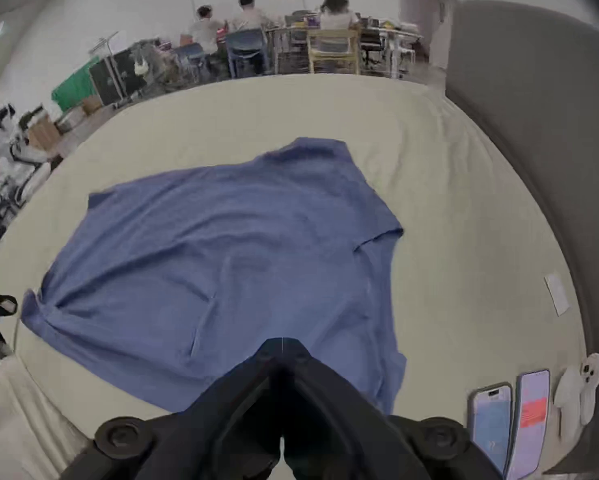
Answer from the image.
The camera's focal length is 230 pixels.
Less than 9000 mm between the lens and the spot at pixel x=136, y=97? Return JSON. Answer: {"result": true}
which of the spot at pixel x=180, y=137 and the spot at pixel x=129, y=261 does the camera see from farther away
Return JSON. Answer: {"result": "spot at pixel x=180, y=137"}
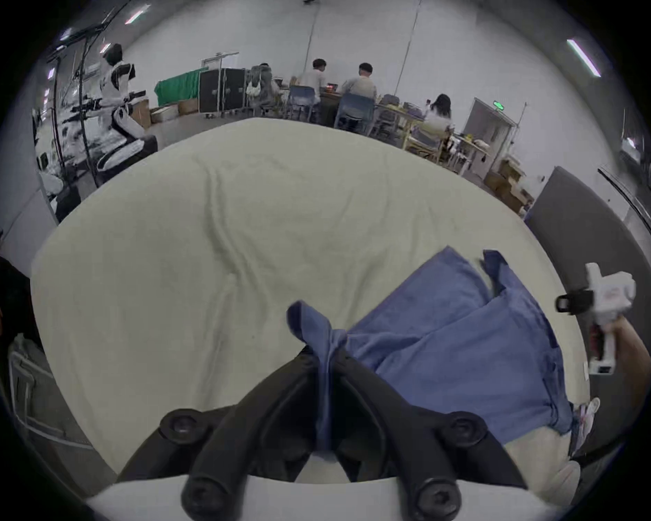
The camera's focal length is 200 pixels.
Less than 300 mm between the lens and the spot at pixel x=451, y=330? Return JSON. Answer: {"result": true}
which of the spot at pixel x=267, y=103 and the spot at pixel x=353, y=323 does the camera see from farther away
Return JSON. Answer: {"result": "spot at pixel x=267, y=103"}
